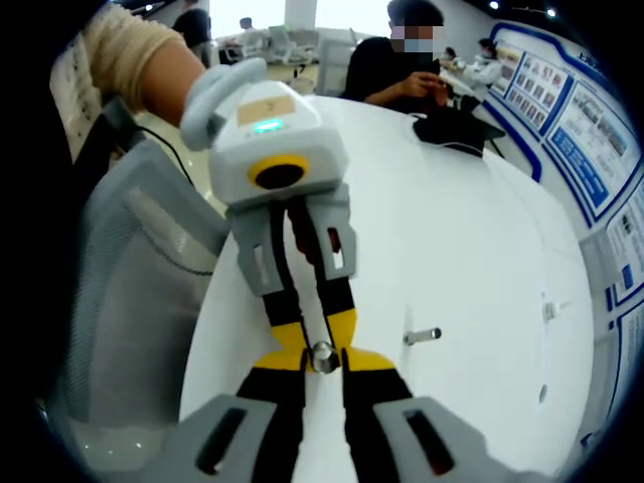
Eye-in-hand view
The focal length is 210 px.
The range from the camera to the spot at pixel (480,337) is 21.7 centimeters.
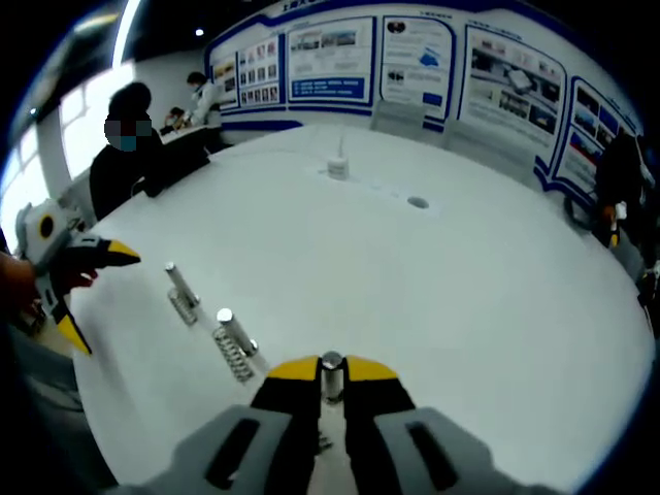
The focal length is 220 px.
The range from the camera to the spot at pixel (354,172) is 45.5 centimeters.
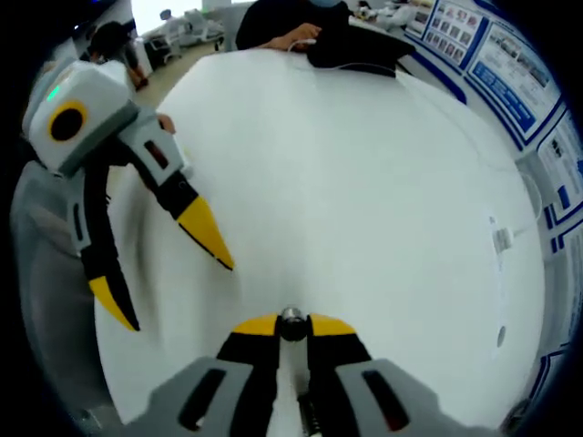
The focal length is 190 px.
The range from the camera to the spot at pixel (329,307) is 14.8 centimeters.
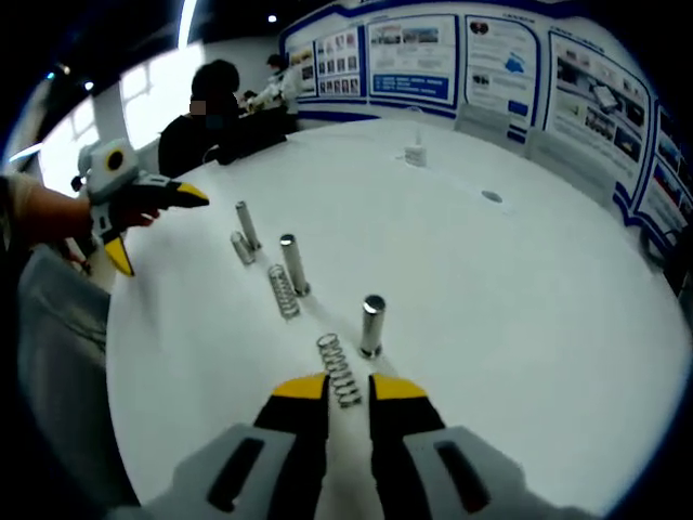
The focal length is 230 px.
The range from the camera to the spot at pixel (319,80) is 273.2 centimeters.
